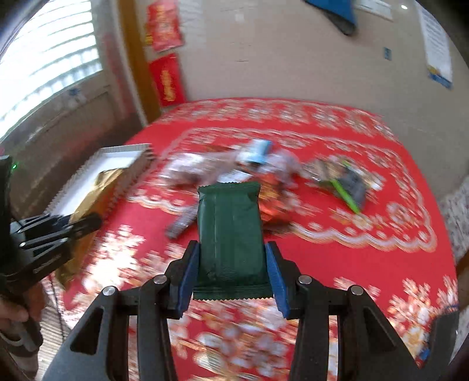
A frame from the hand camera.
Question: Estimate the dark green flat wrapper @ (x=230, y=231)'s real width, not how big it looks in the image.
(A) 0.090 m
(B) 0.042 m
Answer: B

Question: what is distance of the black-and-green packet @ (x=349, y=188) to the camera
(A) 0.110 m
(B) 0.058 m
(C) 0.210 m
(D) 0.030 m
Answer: C

